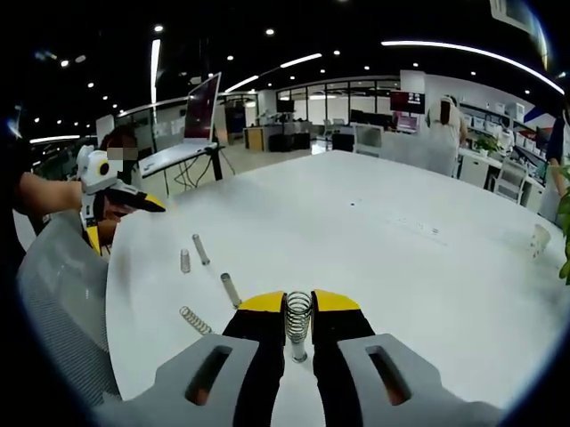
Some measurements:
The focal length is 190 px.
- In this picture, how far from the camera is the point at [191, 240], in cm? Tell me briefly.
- Looks like 35.5 cm.
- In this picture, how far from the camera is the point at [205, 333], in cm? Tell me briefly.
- Looks like 17.6 cm.
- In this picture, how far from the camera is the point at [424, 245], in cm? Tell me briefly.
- Looks like 30.1 cm.
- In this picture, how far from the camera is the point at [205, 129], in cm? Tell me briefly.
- Looks like 53.5 cm.
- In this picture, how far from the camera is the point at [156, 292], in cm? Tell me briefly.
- Looks like 22.5 cm.
